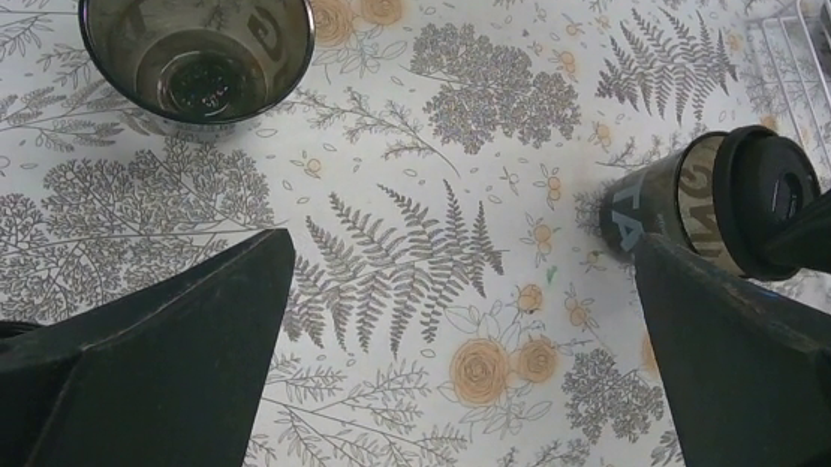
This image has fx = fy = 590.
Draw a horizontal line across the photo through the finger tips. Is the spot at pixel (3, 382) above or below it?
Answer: Below.
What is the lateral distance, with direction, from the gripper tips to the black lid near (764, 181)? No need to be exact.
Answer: Right 16 cm.
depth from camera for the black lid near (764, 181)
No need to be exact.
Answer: 31 cm.
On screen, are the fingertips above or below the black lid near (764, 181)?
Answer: Below.
